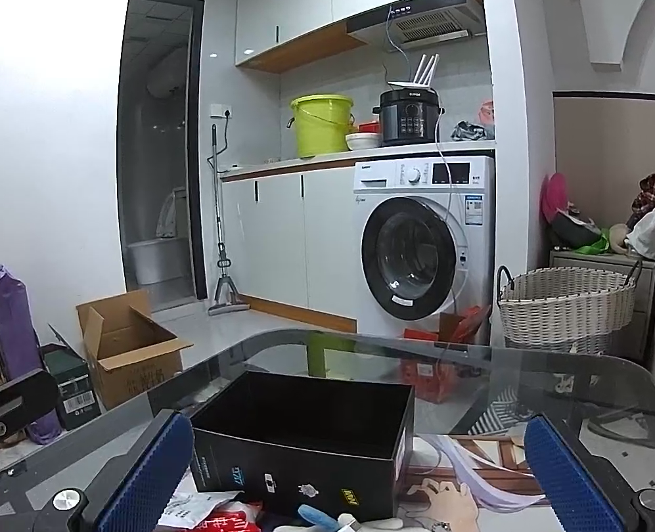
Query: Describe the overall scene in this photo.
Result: A glass table with an open black box on it stands in the foreground, between two blue gripper pads. Behind it is a small kitchen area with white cabinets, a washing machine and a counter holding a bucket and a cooker. An open cardboard box sits on the floor to the left, and a wicker basket stands to the right.
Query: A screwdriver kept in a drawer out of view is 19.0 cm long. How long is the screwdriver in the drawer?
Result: The screwdriver is 19.0 cm long.
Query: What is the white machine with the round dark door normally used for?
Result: Washing clothes
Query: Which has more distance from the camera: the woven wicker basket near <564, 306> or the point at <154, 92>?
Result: the point at <154, 92>
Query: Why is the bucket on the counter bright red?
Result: The bucket on the counter is actually yellow-green, not red.
